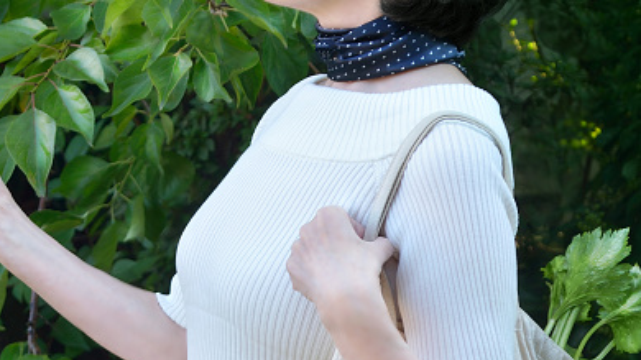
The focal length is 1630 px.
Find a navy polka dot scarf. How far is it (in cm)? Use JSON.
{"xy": [380, 50], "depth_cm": 134.4}
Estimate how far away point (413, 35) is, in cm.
133.3
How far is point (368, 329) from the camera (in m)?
1.184
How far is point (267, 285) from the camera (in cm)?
130.9
